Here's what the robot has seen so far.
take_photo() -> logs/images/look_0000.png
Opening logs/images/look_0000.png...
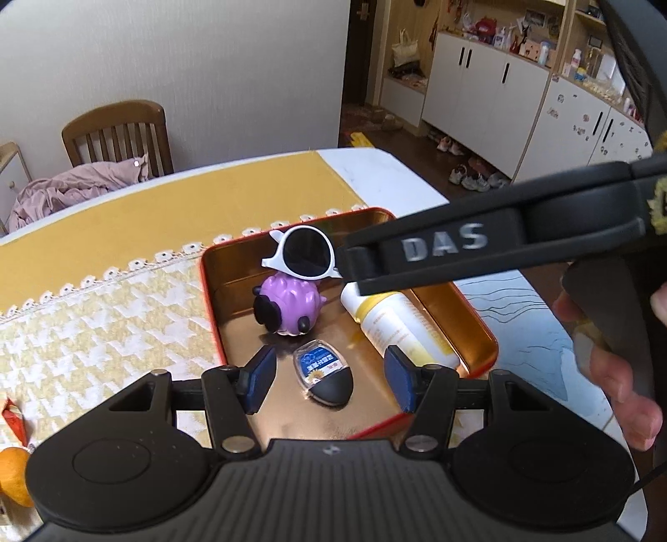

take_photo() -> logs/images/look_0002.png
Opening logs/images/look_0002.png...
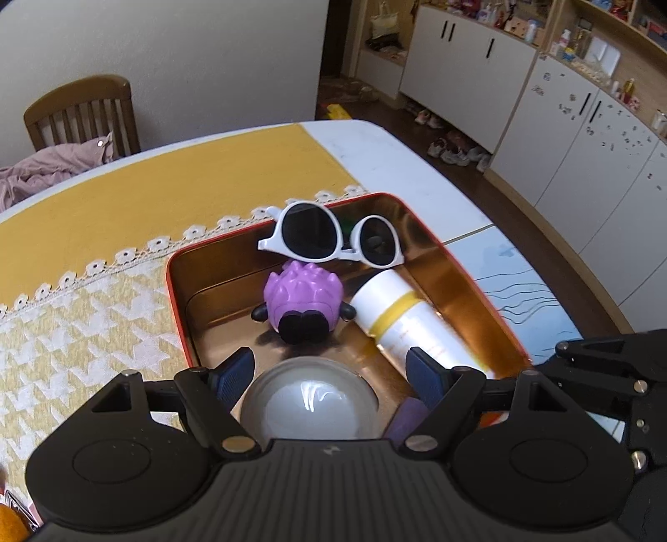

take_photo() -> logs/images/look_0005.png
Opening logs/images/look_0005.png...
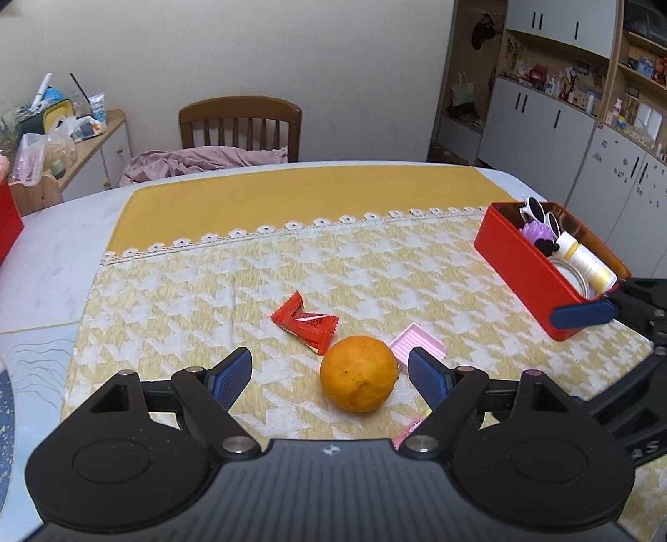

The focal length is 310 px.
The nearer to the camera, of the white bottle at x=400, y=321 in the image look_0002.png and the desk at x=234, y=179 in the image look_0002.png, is the white bottle.
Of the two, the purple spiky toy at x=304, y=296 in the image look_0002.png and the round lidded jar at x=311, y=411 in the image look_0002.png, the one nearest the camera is the round lidded jar.
